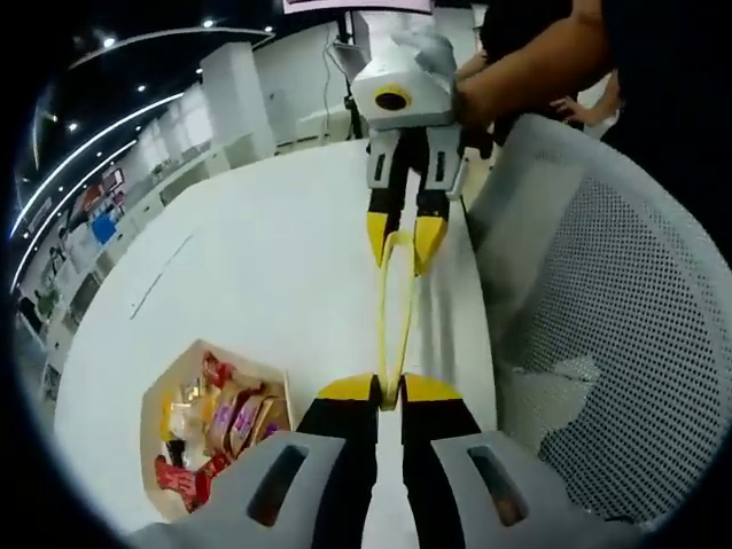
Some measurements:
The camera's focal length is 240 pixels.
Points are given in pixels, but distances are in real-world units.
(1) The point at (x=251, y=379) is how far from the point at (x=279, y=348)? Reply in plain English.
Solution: The direct distance between the point at (x=279, y=348) and the point at (x=251, y=379) works out to 4cm.
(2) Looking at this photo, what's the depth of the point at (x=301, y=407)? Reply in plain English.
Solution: The depth of the point at (x=301, y=407) is 17cm.
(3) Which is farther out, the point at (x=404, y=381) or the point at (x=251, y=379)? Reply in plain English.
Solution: Ranking the point at (x=404, y=381) and the point at (x=251, y=379) by depth, the farther comes out as the point at (x=251, y=379).
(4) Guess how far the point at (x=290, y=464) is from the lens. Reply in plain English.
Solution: Seen from the camera, the point at (x=290, y=464) lies at a depth of 5cm.
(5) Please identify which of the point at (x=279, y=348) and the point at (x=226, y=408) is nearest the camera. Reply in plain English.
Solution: Of the point at (x=279, y=348) and the point at (x=226, y=408), the camera is closer to the point at (x=226, y=408).
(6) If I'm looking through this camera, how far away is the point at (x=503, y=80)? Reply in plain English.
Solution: Relative to the camera, the point at (x=503, y=80) sits at a depth of 16cm.
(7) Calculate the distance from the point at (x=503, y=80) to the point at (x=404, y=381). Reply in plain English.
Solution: Straight-line distance, the point at (x=503, y=80) to the point at (x=404, y=381): 28cm.
